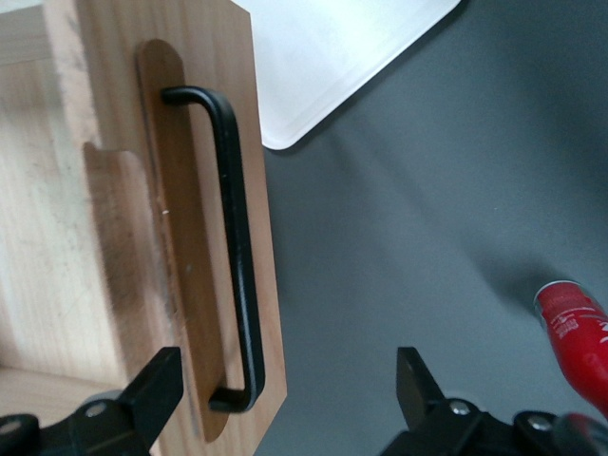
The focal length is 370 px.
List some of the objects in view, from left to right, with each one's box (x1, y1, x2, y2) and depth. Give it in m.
wooden drawer box: [0, 0, 286, 455]; 0.291 m
white plastic tray: [233, 0, 460, 149]; 0.390 m
red bottle: [534, 281, 608, 419]; 0.289 m

